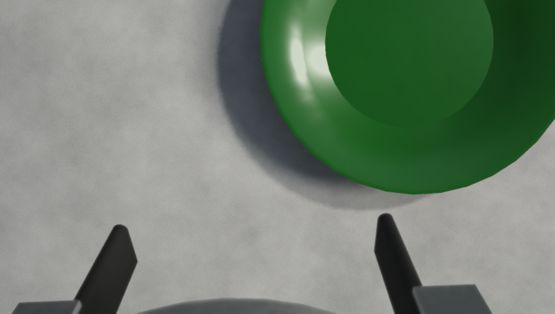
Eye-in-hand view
jaw tips to the plate at column 412, row 85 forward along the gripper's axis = 15 cm
L/R offset from the fingertips to the spot at pixel column 411, row 235 = right by 10 cm
the spot at pixel column 532, row 269 height off gripper centerline, wrist view = down by 12 cm
